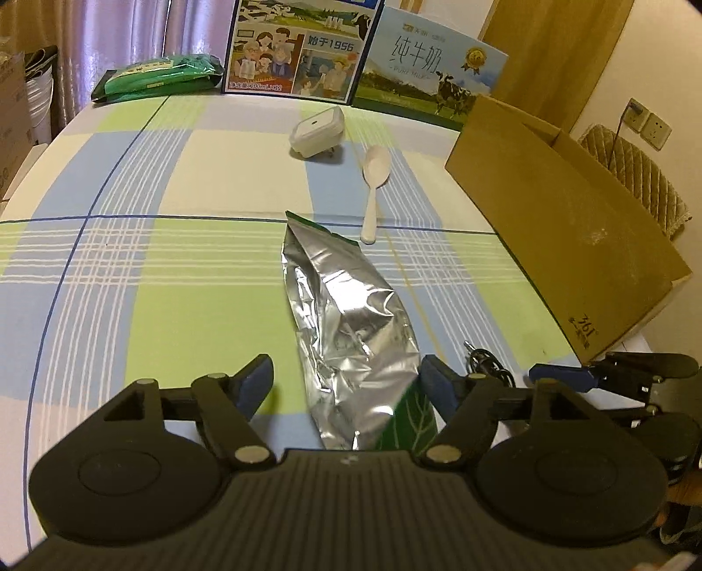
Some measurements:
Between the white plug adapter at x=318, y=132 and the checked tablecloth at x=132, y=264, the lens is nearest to the checked tablecloth.
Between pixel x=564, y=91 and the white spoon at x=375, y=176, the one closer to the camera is the white spoon at x=375, y=176.
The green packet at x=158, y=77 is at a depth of 37 cm.
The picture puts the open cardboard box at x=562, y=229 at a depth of 28 cm.
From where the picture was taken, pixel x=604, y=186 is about 38 cm away.
